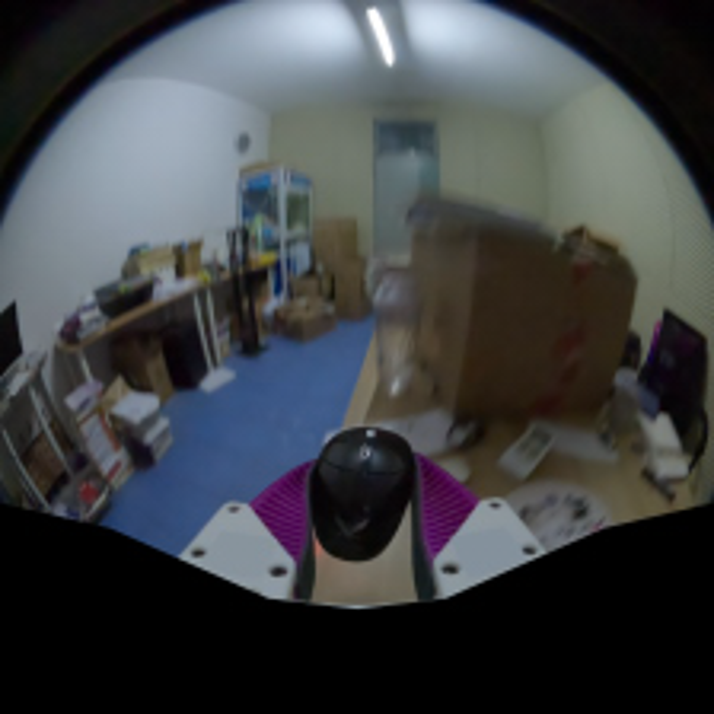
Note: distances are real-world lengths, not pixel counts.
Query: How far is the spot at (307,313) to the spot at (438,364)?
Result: About 7.3 feet
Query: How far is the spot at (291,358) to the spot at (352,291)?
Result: About 3.7 feet
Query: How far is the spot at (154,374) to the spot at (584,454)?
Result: About 7.3 feet
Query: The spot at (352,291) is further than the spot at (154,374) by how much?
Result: About 4.8 feet
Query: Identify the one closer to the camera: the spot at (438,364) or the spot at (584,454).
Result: The spot at (584,454)
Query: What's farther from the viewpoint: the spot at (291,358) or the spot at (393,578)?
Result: The spot at (291,358)
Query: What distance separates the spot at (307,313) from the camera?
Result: About 8.7 feet
